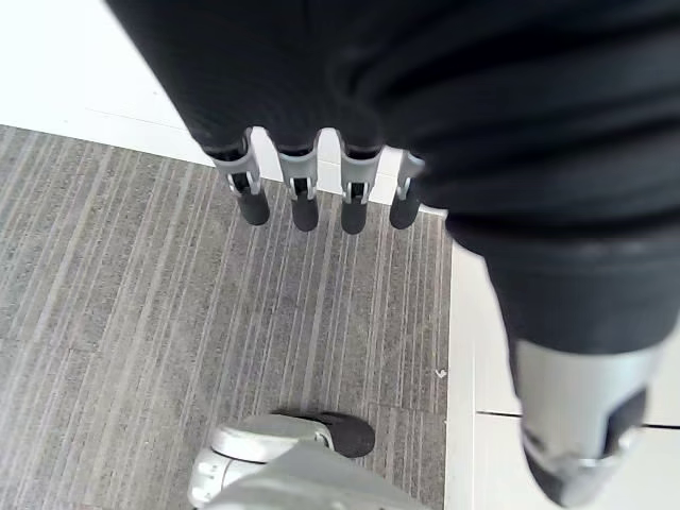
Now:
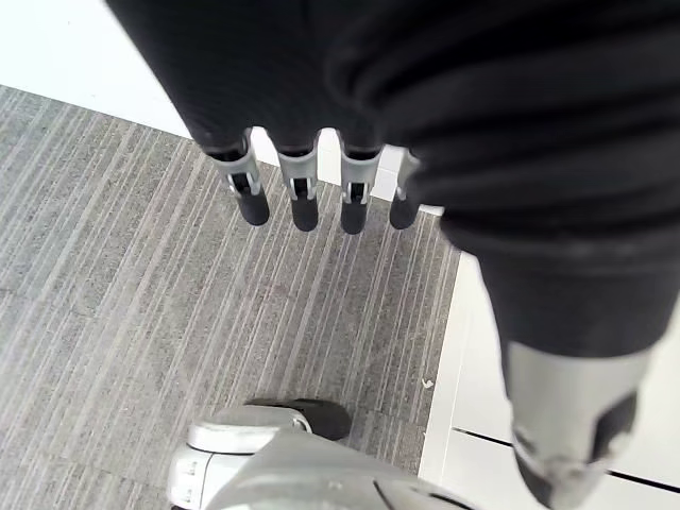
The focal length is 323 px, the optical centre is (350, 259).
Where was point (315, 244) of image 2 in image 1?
[314, 252]
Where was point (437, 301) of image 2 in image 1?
[437, 293]
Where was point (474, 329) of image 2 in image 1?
[483, 316]
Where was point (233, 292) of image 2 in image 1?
[240, 309]
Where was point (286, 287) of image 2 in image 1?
[292, 297]
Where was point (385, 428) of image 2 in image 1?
[408, 422]
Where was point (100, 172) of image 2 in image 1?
[81, 200]
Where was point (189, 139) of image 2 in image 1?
[172, 157]
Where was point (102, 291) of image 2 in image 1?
[102, 324]
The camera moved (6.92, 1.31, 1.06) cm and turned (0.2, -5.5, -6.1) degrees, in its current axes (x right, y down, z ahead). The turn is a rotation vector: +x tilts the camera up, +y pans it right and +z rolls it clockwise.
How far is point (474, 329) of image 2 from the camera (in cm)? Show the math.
Match in image 1: (483, 316)
Lens distortion: small
Corrected for the turn = (483, 316) rotated by (-0.2, 5.5, 6.1) degrees = (514, 336)
Parallax in x = 514 - 474 = 40 px
Pixels from centre = 514 - 350 = 164 px
Depth = (focal length * move right - pixels from centre * move ahead) / parallax = (323 * 6.92 - 164 * 1.06) / 40 = (2235.16 - 173.84) / 40 = 2061.32 / 40 = 51.5 cm
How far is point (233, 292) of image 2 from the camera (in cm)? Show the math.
Match in image 1: (240, 309)
Lens distortion: small
Corrected for the turn = (240, 309) rotated by (-0.2, 5.5, 6.1) degrees = (269, 299)
Parallax in x = 269 - 233 = 36 px
Pixels from centre = 269 - 350 = -81 px
Depth = (focal length * move right - pixels from centre * move ahead) / parallax = (323 * 6.92 - (-81) * 1.06) / 36 = (2235.16 - (-85.86)) / 36 = 2321.02 / 36 = 64.5 cm
